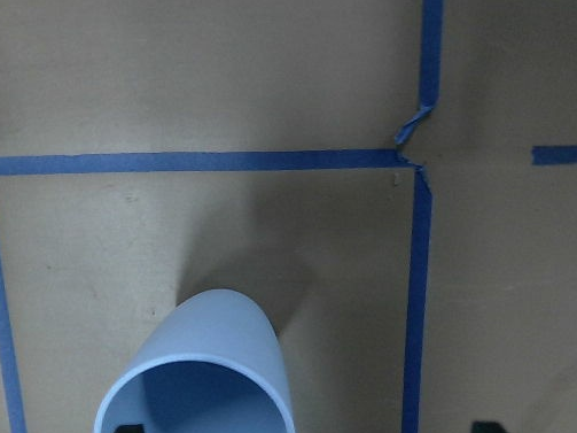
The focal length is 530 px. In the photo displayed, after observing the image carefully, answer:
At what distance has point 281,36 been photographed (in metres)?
0.267

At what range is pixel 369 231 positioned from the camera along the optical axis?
290 mm

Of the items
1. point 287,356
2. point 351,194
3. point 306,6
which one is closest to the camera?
point 306,6

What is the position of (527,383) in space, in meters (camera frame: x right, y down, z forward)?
(0.140, 0.098, 0.312)

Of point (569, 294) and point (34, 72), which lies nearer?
point (34, 72)

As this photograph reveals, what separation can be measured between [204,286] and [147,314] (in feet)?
0.124

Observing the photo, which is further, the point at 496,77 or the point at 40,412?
the point at 40,412

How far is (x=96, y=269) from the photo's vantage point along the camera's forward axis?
0.294 m

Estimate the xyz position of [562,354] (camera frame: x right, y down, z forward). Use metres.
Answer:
(0.158, 0.080, 0.308)

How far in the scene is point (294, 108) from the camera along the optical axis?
10.82 inches

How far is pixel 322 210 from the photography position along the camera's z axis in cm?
28.7

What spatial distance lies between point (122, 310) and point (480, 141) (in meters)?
0.216

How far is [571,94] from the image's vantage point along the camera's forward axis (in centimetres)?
27.5

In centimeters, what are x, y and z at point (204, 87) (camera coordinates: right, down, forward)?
(-4.3, -6.5, 27.2)

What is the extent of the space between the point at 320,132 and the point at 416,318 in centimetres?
11.9

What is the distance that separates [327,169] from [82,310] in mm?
161

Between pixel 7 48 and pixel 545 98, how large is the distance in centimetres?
27.3

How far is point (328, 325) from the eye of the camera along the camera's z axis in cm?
30.2

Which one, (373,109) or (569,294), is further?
(569,294)

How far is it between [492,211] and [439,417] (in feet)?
0.418

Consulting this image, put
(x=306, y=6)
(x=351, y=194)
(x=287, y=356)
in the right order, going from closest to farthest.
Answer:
(x=306, y=6), (x=351, y=194), (x=287, y=356)

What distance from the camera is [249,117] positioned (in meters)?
0.276

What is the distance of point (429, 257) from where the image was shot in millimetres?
294
